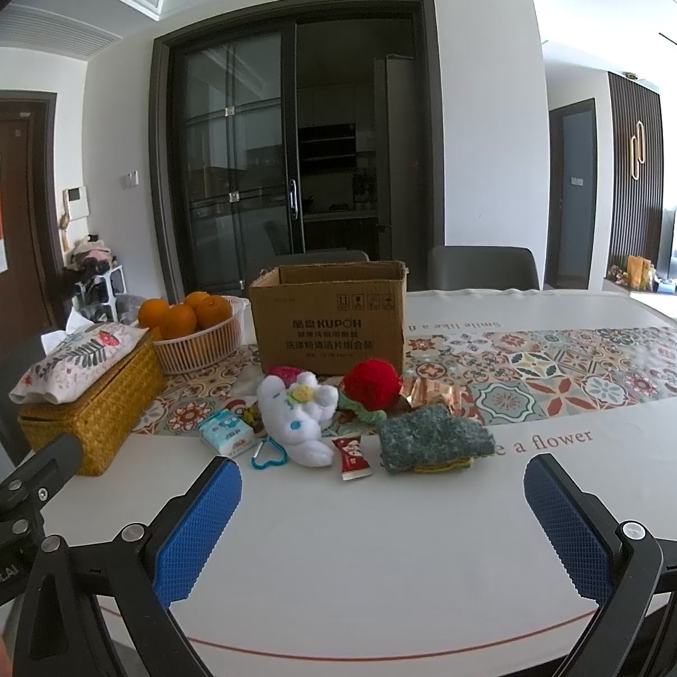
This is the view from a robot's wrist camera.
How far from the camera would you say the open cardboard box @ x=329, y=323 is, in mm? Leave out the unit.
496

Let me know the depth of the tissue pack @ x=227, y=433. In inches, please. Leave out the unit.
14.8

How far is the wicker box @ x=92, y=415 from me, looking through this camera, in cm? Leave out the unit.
32.4

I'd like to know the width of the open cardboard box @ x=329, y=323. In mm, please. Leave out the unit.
227

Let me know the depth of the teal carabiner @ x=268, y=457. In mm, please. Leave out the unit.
379

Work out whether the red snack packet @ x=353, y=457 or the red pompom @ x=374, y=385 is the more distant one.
red pompom

